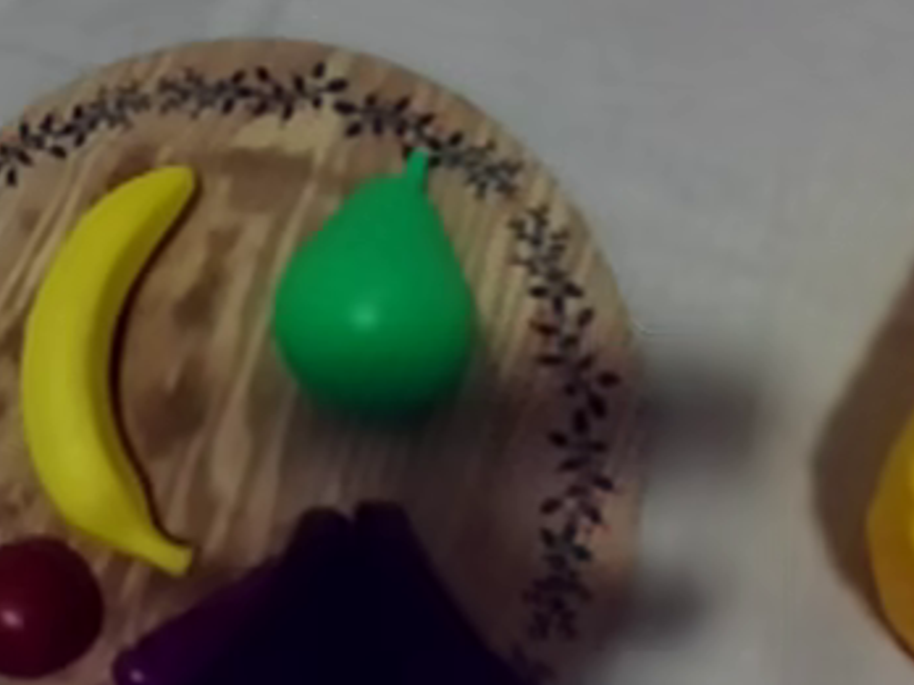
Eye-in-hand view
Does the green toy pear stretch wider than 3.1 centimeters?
yep
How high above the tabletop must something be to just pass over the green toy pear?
5.3 centimeters
